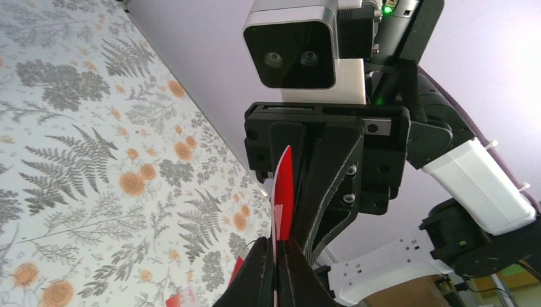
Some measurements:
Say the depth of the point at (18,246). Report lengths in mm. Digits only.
296
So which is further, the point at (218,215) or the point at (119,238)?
point at (218,215)
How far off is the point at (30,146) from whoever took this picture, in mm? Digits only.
349
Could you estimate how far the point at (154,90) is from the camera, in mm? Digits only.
585
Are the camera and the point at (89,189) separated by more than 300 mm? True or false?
true
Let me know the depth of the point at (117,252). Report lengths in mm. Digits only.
374
